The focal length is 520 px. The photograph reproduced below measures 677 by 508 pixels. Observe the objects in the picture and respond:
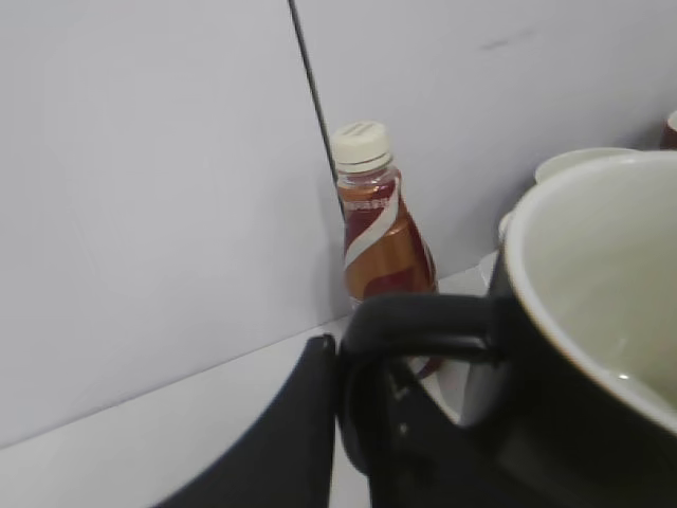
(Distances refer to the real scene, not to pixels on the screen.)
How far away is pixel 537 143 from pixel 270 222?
8.49 inches

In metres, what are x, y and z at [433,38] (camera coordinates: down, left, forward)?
(-0.129, -0.061, 0.340)

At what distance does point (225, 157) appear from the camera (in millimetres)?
325

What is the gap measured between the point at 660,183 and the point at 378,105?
0.24 m

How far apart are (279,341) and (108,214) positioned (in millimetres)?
154

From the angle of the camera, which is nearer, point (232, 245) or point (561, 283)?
point (561, 283)

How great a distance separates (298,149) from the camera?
1.112 ft

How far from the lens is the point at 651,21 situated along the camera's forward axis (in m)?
0.39

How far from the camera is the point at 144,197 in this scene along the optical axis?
1.049 feet

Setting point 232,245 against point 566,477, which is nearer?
point 566,477

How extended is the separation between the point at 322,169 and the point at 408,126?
68 millimetres

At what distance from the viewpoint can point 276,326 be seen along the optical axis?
1.274ft

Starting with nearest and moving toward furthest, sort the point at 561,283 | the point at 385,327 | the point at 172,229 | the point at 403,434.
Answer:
the point at 403,434
the point at 385,327
the point at 561,283
the point at 172,229

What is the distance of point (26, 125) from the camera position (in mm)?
285

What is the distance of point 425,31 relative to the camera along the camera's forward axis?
13.24 inches

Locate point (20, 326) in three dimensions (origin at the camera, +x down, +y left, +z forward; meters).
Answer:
(0.056, 0.199, 0.329)

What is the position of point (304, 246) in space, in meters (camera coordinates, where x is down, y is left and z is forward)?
(0.007, 0.025, 0.369)

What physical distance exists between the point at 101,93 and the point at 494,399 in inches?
10.70

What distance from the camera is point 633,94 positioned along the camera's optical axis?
414 mm

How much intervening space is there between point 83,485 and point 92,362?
0.249 ft

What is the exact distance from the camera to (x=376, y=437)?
9.2 cm

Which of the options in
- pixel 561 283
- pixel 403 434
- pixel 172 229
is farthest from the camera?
pixel 172 229
